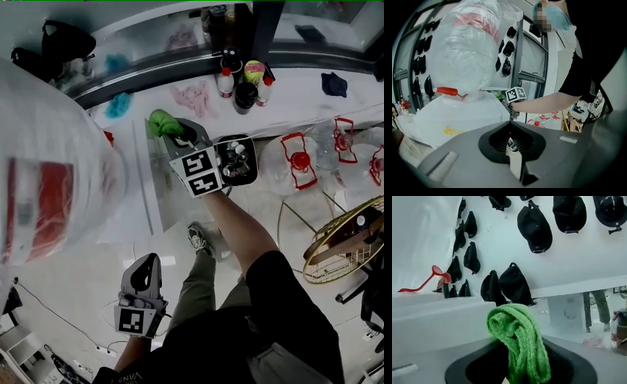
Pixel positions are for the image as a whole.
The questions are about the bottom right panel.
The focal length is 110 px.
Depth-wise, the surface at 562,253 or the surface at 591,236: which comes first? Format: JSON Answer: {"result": "surface at 591,236"}
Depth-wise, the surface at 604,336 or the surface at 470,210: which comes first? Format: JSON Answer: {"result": "surface at 604,336"}
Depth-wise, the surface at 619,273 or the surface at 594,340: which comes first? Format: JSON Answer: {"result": "surface at 619,273"}
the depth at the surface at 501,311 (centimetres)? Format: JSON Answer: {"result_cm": 9.5}
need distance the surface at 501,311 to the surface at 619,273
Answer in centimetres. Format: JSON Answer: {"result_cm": 47.6}
